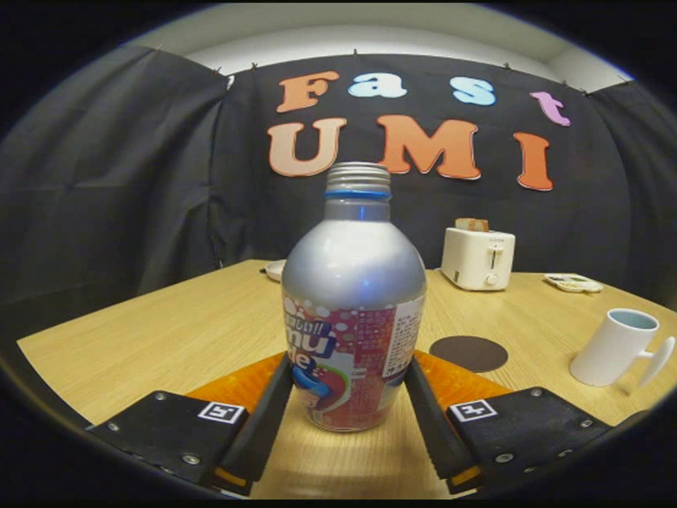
Work out how far the bottle at 352,316 is from the bench at 156,341. about 10.5 inches
Work out how far the spot at 395,274 is from the spot at 363,331. about 1.1 inches
Work out how far the spot at 352,344 is from the spot at 506,346. about 9.7 inches
Work out how far the spot at 242,124 is from the spot at 458,286. about 40.4 inches
Tell me the depth offset from the bottle at 352,316 to the bench at 156,341. about 5.5 inches
How far away from the viewer does the spot at 242,124 sit? about 34.5 inches
Estimate the distance between the camera and the spot at 352,344. about 3.9 inches
How far is the spot at 363,331 from where the picture was taken? about 3.8 inches
